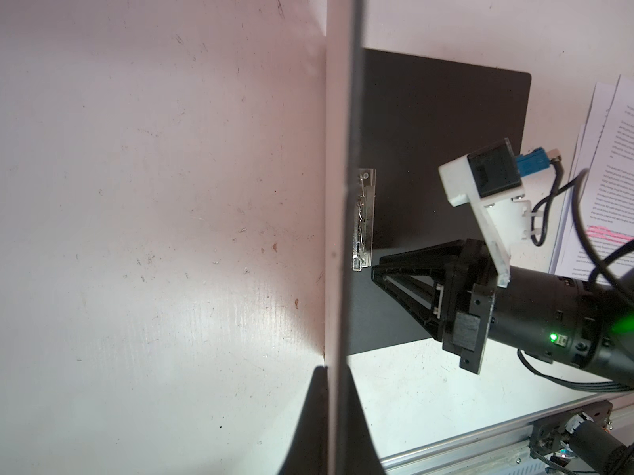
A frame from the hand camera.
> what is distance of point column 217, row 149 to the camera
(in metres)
0.231 m
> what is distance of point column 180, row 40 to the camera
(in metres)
0.208 m
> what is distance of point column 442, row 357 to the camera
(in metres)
0.360 m
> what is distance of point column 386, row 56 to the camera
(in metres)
0.252 m
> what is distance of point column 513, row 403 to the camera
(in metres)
0.425 m
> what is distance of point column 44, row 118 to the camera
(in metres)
0.197 m
